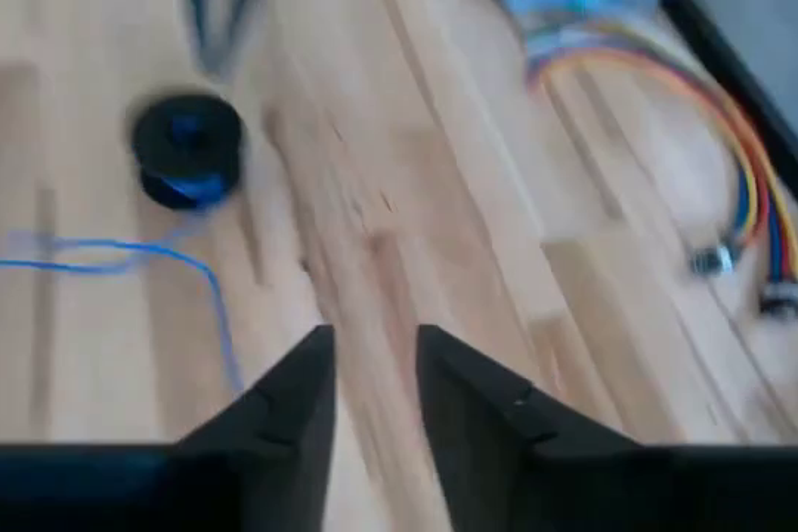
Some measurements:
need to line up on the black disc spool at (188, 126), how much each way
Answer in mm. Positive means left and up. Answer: +99, +34
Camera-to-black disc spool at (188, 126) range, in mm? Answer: 285
